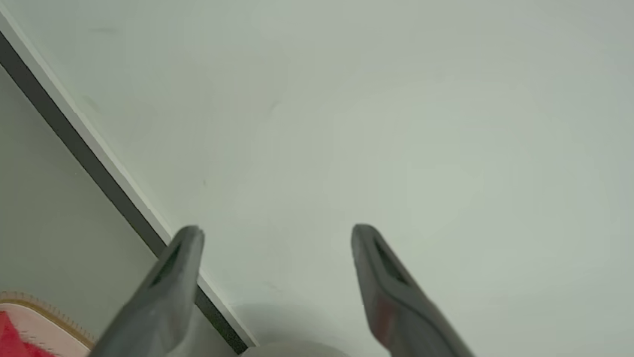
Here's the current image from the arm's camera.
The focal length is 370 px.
[request] distance camera the point at (143,108)
Measure in cm. Tell me briefly.
[reply] I'd estimate 58 cm.
[request] What's the depth to the point at (306,31) in cm? Tell me briefly.
[reply] Looks like 53 cm.
[request] How far away from the viewer does the point at (499,270) sit in cm? Tell me briefly.
[reply] Somewhere near 74 cm.
[request] From the camera, how far is the point at (484,72) in cm? Tell me briefly.
[reply] It's roughly 55 cm from the lens.
[request] Depth estimate for the point at (455,209), please. Measure in cm. Tell me briefly.
[reply] Close to 67 cm.
[request] Which one is farther, camera-wise: the point at (566,323) or the point at (129,237)? Tell me briefly.
[reply] It would be the point at (566,323).
